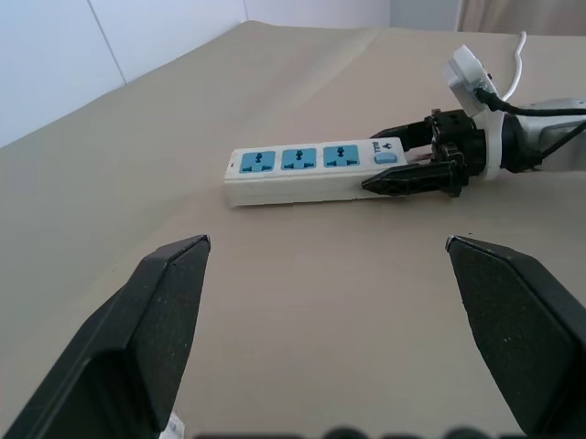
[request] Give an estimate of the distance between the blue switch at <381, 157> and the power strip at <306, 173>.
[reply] 70 millimetres.
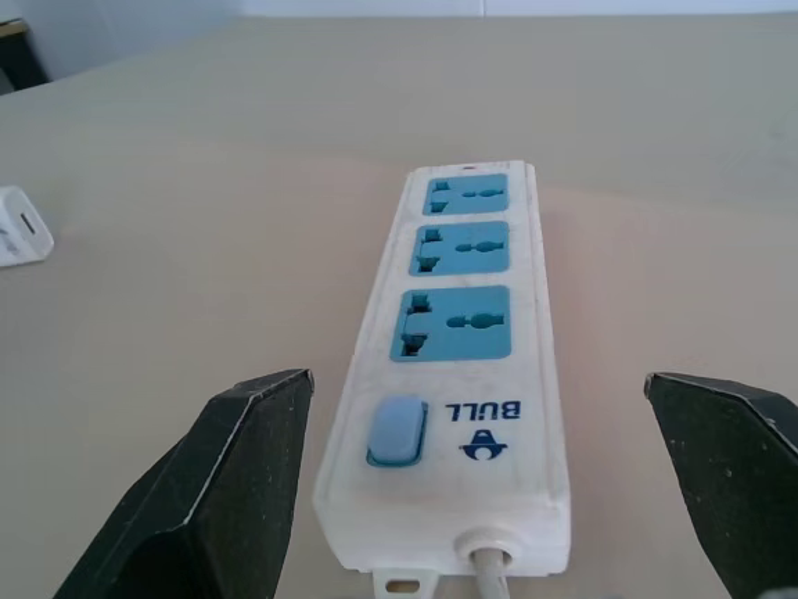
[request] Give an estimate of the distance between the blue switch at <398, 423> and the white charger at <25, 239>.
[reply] 268 millimetres.
